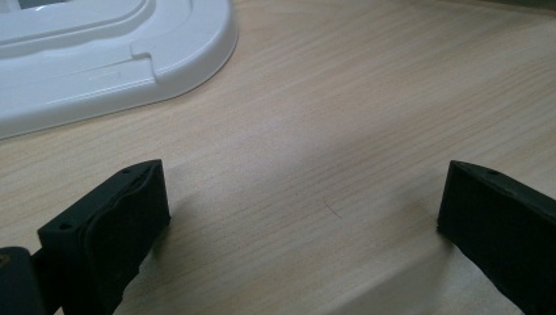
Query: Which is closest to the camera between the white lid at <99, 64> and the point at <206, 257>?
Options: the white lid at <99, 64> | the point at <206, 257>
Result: the point at <206, 257>
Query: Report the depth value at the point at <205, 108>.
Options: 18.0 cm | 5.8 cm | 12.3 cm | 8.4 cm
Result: 12.3 cm
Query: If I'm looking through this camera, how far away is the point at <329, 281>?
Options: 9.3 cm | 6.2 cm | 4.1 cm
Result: 9.3 cm
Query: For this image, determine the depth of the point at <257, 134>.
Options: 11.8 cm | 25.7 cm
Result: 11.8 cm
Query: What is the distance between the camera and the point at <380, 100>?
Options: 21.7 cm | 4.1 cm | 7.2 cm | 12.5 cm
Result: 12.5 cm
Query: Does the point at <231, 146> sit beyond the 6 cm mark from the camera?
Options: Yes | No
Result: Yes
